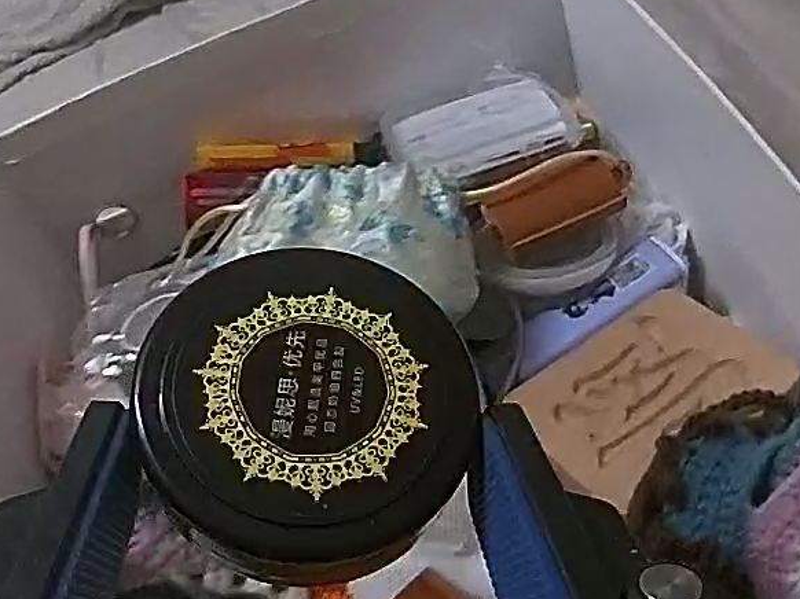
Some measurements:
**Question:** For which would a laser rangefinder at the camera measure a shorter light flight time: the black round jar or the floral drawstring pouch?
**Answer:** The black round jar.

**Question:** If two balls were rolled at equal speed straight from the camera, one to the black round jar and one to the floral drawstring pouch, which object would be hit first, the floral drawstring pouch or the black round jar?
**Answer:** The black round jar.

